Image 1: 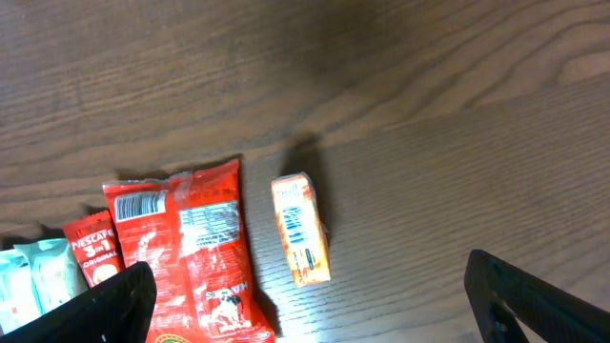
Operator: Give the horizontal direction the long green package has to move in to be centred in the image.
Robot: right
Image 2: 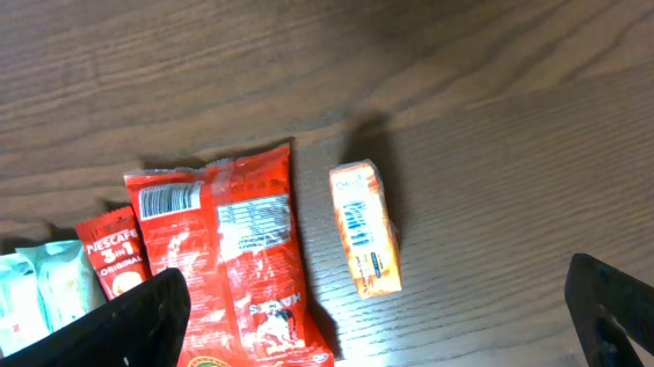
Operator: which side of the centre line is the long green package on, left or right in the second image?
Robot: left
